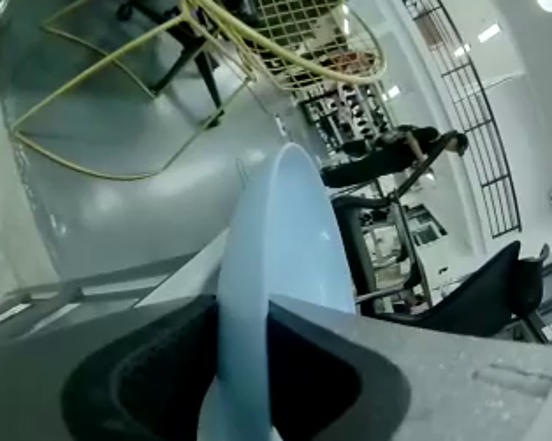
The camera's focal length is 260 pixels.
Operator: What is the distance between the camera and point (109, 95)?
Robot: 0.623 metres.
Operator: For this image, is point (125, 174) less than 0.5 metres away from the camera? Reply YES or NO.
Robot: NO.
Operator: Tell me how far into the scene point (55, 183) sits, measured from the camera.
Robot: 0.441 metres.
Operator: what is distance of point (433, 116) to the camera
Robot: 4.503 metres.
